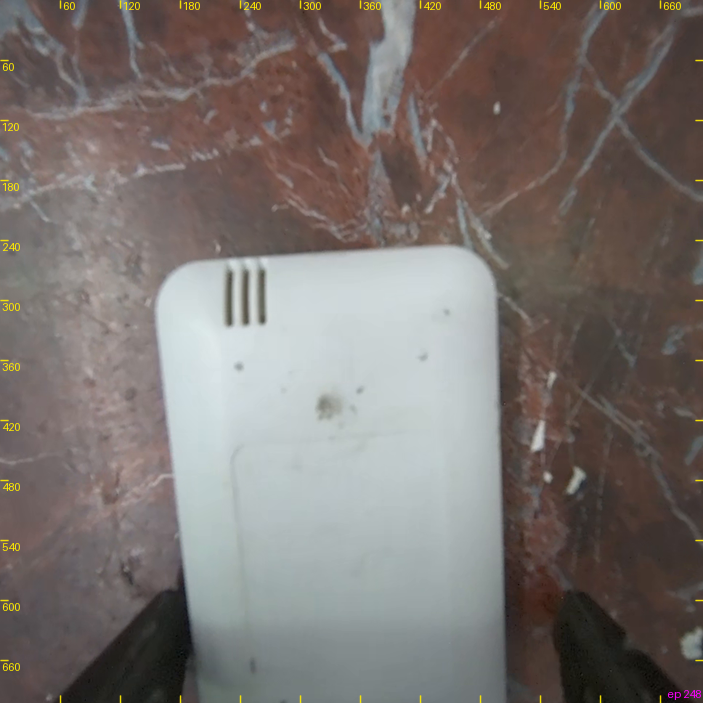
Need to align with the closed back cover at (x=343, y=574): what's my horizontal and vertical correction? Left: 0.3 centimetres / up: 1.8 centimetres
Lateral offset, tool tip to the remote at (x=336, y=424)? Left: 0.4 centimetres
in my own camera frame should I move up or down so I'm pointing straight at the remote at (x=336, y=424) Up
